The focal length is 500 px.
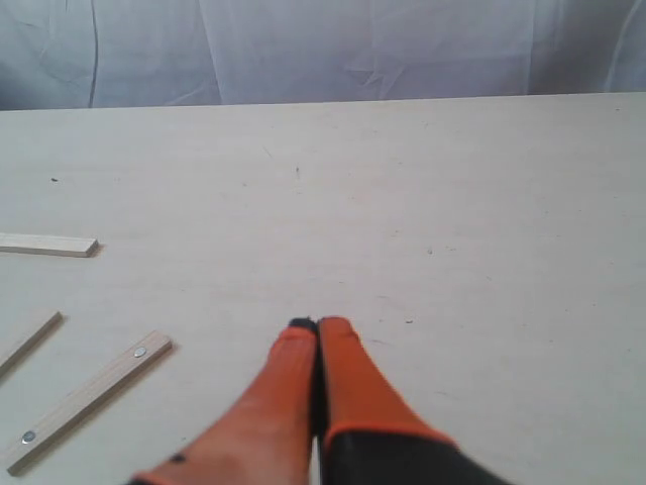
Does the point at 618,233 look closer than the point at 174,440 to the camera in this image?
No

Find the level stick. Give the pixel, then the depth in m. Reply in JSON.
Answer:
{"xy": [46, 246], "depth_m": 0.438}

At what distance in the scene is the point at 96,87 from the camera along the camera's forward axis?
855 millimetres

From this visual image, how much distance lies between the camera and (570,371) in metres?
0.308

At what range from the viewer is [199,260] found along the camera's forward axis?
421mm

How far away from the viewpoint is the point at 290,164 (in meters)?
0.546

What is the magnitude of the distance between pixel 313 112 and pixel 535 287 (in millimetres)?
382

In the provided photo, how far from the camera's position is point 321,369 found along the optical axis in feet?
0.318

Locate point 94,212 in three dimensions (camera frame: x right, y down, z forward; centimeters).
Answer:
(-22.2, -1.0, 49.1)

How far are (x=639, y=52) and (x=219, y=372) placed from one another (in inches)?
28.24

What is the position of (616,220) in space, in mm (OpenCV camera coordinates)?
(250, -2, 425)

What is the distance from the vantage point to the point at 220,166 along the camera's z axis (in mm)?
552

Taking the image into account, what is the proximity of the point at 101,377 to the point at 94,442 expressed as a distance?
0.151 ft

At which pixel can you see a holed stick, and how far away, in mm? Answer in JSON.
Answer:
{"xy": [86, 400], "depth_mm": 313}

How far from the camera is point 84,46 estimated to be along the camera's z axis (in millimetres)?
816

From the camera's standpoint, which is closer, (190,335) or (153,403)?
(153,403)

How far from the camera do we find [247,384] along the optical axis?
31.6 centimetres

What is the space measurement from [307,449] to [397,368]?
10.36 inches

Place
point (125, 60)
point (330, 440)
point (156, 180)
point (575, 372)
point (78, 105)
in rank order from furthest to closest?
1. point (78, 105)
2. point (125, 60)
3. point (156, 180)
4. point (575, 372)
5. point (330, 440)
